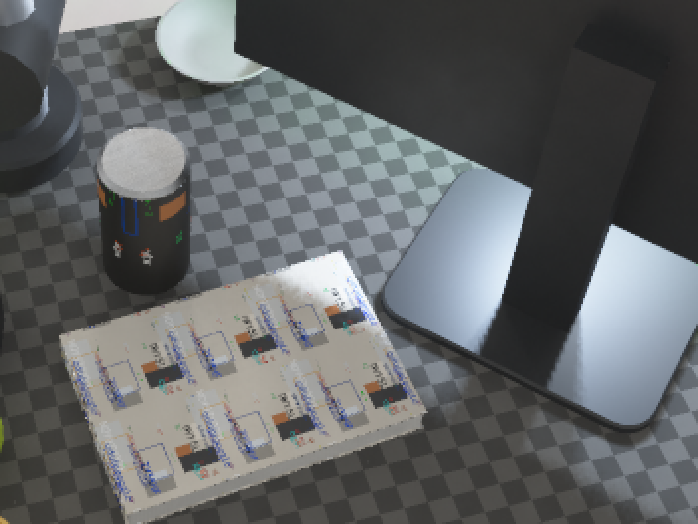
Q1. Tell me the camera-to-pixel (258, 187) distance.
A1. 119.7cm.

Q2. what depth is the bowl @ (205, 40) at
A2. 128.4cm.

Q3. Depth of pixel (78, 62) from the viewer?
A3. 126.1cm.

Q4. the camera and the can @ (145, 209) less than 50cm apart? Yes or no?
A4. No.

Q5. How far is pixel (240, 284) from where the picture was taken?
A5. 111.3cm.

